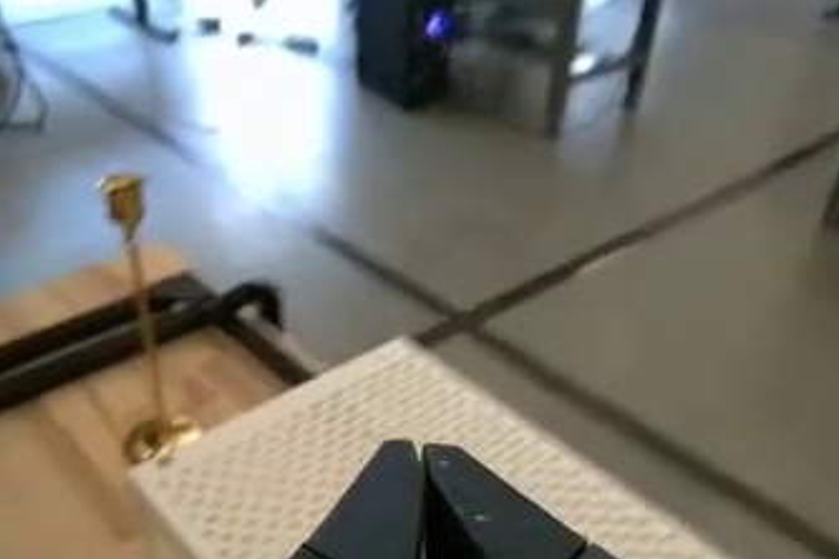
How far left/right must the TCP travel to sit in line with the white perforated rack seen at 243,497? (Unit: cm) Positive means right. -7.8
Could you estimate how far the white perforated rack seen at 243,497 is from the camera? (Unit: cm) 46.7
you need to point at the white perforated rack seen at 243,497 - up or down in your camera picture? down
